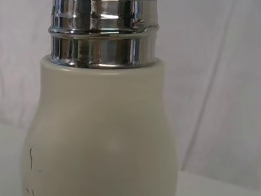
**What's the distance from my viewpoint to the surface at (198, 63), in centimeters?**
I'd estimate 49.5 cm.

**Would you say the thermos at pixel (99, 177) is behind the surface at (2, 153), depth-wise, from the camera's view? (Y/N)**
N

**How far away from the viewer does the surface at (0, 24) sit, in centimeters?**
Approximately 61.2 cm.

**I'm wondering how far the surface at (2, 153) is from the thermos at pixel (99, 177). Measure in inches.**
I get 16.2 in.

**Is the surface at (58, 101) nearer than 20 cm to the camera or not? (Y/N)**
Y

